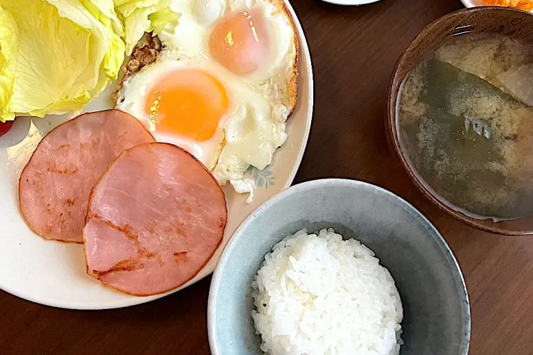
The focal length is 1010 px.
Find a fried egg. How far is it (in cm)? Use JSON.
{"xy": [220, 74], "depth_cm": 61.2}
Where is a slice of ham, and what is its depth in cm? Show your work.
Pixel: (152, 220)
Opposite edges: (113, 287), (191, 155)
Apparent size = √((191 − 113)² + (287 − 155)²) = 153 px
Actual size ≈ 8.6 cm
Distance = focal length × actual size ÷ apparent size = 1010 × 8.6 ÷ 153 = 56.8 cm
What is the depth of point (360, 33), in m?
0.62
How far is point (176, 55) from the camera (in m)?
0.61
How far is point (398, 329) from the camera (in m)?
0.52
